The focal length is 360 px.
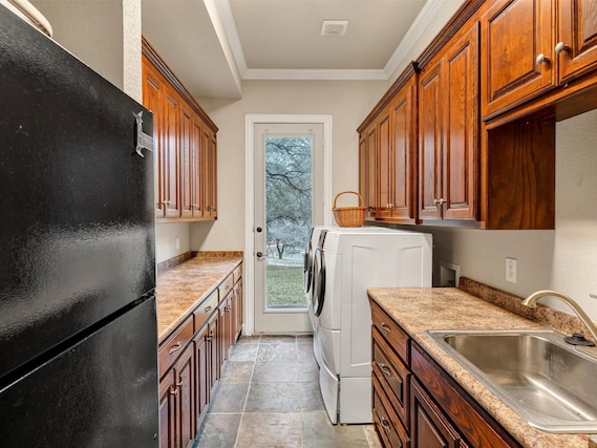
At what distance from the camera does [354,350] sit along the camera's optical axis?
2242 mm

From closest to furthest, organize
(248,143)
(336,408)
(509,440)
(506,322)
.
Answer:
1. (509,440)
2. (506,322)
3. (336,408)
4. (248,143)

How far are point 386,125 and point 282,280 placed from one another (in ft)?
6.52

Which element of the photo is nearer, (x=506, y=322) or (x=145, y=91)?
(x=506, y=322)

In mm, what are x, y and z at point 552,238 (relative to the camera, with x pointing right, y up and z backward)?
(1079, -62, -1542)

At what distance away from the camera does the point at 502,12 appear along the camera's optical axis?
53.4 inches

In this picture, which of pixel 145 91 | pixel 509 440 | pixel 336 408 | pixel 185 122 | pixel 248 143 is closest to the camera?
pixel 509 440

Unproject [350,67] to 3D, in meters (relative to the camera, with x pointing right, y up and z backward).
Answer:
(0.54, 1.62, -3.71)

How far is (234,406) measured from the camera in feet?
8.11

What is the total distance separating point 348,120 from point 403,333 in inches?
109

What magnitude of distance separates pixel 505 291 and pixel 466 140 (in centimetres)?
82

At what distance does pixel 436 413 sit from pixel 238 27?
9.79 ft

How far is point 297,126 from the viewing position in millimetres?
3858

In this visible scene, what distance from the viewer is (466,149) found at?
1613mm

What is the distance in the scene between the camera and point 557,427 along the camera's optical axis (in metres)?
0.81

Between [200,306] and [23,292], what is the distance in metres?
1.62

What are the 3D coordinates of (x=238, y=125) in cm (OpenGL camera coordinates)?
(-65, 106, -384)

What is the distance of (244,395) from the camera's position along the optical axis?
263 centimetres

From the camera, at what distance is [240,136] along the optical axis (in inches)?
151

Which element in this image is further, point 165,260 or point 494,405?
point 165,260

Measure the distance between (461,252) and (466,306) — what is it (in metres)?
0.60

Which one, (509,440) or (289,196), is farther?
(289,196)

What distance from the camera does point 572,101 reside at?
3.75 ft
